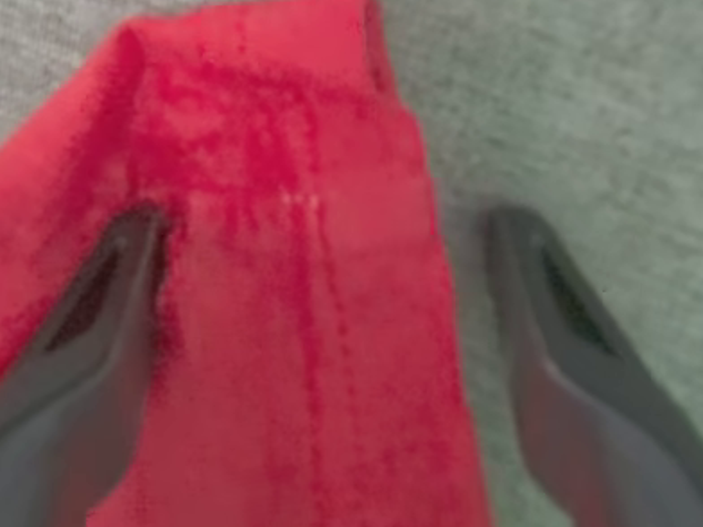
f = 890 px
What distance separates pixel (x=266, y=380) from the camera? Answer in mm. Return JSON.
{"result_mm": 99}
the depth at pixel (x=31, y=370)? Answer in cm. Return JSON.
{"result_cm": 8.1}
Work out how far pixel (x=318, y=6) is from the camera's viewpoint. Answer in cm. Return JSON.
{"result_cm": 8.4}
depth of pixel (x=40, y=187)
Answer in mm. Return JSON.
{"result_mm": 92}
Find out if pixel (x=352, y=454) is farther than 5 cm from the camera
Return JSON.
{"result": true}
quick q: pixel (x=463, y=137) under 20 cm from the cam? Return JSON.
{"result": true}
